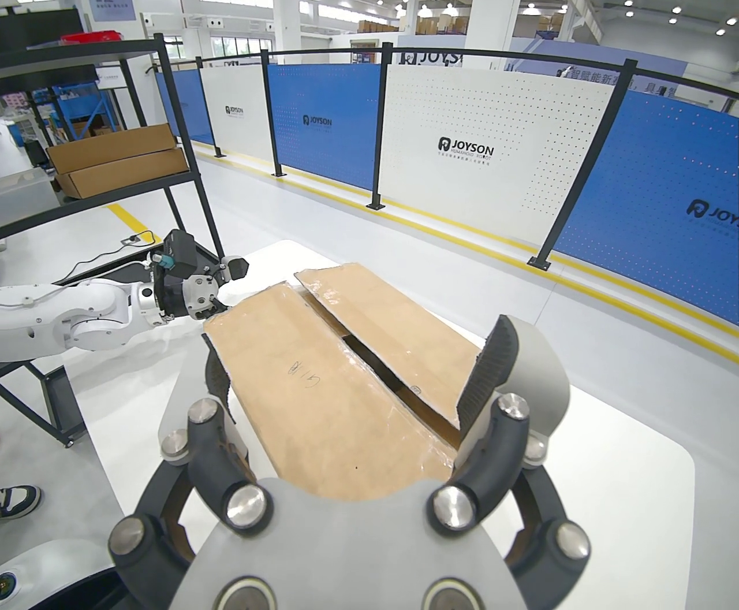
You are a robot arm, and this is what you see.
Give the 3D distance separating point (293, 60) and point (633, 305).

339.7cm.

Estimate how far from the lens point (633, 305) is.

168.3cm.

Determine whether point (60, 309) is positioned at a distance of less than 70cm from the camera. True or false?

True.

